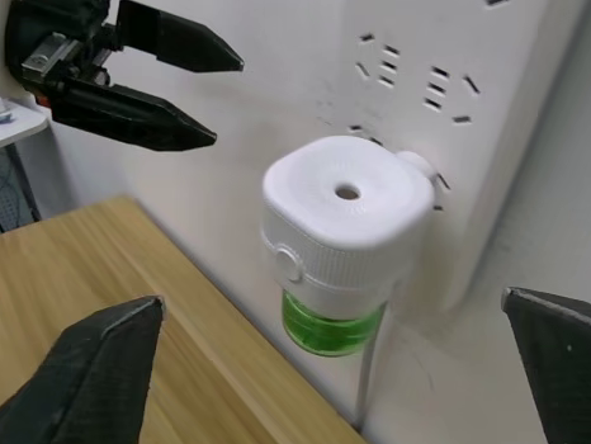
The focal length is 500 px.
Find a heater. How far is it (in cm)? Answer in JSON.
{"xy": [345, 216], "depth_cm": 16.5}
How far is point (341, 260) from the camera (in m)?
0.16
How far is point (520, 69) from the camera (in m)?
0.15
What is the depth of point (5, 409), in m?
0.06
